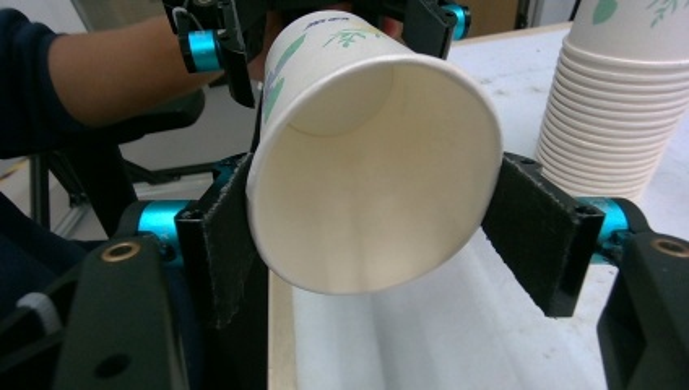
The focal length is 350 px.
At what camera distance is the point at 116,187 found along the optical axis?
436mm

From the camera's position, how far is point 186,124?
396 mm

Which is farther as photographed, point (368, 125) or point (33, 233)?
point (33, 233)

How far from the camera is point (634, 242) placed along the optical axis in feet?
0.215

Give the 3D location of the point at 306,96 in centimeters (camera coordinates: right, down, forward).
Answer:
(-0.7, -1.9, 7.0)

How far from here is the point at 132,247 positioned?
6.9 cm

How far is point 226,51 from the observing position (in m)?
0.129

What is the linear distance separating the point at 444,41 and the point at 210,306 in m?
0.131

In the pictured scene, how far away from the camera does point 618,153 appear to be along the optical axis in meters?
0.211

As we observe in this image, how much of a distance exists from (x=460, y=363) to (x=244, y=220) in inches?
5.47

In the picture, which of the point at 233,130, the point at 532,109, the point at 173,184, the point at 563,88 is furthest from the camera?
the point at 233,130

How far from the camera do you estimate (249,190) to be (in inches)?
3.13

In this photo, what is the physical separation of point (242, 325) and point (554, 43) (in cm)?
54.5

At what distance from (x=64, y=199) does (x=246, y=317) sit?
1.457 metres

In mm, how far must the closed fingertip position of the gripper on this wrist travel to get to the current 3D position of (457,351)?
106

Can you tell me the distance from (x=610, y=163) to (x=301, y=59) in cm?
21.8

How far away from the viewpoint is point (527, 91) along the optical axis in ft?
1.275

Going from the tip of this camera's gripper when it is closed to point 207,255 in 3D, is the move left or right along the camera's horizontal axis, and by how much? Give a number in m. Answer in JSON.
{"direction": "left", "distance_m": 0.035}

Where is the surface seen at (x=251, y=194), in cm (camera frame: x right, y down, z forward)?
(-2.1, 0.0, 8.0)

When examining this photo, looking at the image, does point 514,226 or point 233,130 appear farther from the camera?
point 233,130

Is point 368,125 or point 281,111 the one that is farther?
point 368,125

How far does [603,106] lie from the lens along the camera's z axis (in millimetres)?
201

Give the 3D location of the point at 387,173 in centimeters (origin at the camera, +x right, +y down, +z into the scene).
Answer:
(1.6, -0.8, 13.2)

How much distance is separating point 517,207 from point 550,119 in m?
0.185

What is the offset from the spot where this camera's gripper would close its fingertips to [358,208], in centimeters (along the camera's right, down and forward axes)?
(-0.4, -0.1, 1.2)

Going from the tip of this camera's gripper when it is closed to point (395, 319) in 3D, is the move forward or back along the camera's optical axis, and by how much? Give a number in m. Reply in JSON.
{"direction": "forward", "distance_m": 0.081}

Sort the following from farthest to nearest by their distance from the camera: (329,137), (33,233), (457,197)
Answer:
(33,233) > (329,137) > (457,197)
